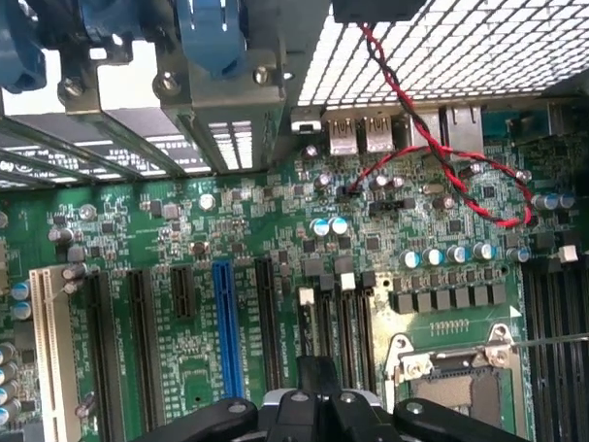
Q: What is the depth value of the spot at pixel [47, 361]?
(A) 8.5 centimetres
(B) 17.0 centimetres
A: B
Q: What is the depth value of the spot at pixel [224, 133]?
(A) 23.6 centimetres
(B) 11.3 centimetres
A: B
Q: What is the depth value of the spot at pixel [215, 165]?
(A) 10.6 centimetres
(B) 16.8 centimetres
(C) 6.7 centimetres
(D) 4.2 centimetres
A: B
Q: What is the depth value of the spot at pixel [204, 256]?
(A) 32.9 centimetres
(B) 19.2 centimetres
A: B
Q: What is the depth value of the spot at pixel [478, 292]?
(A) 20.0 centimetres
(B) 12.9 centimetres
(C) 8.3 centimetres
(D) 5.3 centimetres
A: A
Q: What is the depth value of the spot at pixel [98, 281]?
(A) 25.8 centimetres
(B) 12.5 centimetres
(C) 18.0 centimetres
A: C
